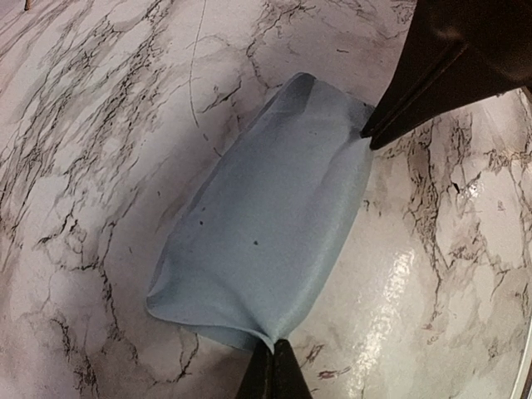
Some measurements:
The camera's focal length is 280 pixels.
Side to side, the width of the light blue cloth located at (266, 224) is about 64 millimetres.
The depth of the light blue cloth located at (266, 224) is 112 millimetres.
